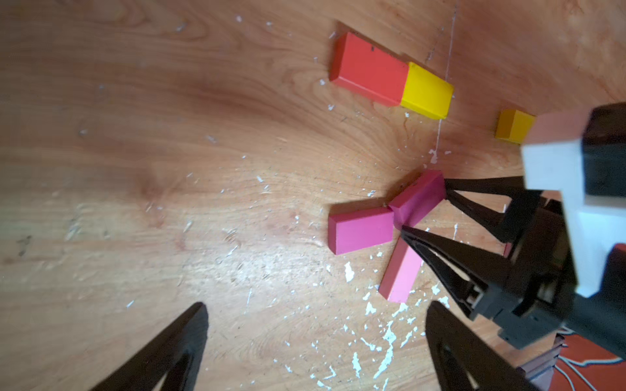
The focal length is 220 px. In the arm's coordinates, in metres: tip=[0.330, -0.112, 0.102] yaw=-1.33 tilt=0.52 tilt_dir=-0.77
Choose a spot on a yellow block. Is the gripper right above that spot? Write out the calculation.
Yellow block: pixel (426, 92)
Where the gripper would land: (269, 238)
Gap right in the picture ≈ 0.134 m
Gap up in the picture ≈ 0.106 m
Picture right, in the arm's axes = (cos(yaw), sin(yaw)) = (cos(-1.33), sin(-1.33)) = (0.238, -0.971)
Picture up, in the arm's axes = (-sin(yaw), cos(yaw)) = (0.971, 0.238)
Move = gap right · picture right + gap up · picture up = 0.134 · (0.238, -0.971) + 0.106 · (0.971, 0.238) = (0.135, -0.105) m
Target = tip + move = (0.330, -0.112) + (0.135, -0.105) = (0.465, -0.217) m
Length of the move = √(0.135² + (-0.105)²) = 0.171 m
Lined up (within 0.02 m)? 0.171 ≥ 0.02, so no
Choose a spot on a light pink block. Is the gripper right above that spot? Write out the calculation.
Light pink block: pixel (400, 271)
Where the gripper would land: (269, 238)
Gap right in the picture ≈ 0.124 m
Gap up in the picture ≈ -0.051 m
Picture right, in the arm's axes = (cos(yaw), sin(yaw)) = (cos(-1.33), sin(-1.33)) = (0.238, -0.971)
Picture up, in the arm's axes = (-sin(yaw), cos(yaw)) = (0.971, 0.238)
Move = gap right · picture right + gap up · picture up = 0.124 · (0.238, -0.971) + (-0.051) · (0.971, 0.238) = (-0.020, -0.133) m
Target = tip + move = (0.330, -0.112) + (-0.020, -0.133) = (0.310, -0.245) m
Length of the move = √((-0.020)² + (-0.133)²) = 0.134 m
Lined up (within 0.02 m)? 0.134 ≥ 0.02, so no
